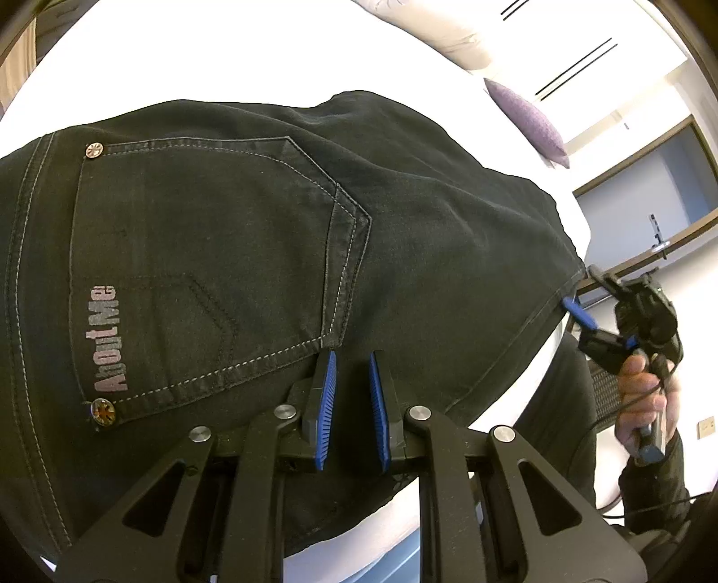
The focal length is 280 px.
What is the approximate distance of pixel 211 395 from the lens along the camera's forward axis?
9.3 cm

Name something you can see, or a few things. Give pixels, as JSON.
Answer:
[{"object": "white bed", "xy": [224, 54]}]

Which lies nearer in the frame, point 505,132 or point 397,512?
point 397,512

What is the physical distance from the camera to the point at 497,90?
29.12 inches

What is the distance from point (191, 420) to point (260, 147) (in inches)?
5.85

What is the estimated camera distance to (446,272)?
0.168 meters

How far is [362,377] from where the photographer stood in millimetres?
123

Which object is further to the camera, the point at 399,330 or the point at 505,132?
the point at 505,132

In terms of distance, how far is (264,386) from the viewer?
10.6cm

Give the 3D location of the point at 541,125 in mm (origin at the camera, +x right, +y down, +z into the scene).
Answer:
(672, -597, 682)

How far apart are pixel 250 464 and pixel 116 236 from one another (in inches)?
4.24

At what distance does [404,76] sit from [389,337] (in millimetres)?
432

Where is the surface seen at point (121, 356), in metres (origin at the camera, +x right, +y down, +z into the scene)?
(-0.091, 0.025, 0.079)

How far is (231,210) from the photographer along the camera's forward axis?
12.1 cm

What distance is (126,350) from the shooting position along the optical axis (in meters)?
0.081

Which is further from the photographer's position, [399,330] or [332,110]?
[332,110]

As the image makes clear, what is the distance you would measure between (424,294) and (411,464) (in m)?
0.104

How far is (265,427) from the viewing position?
67mm
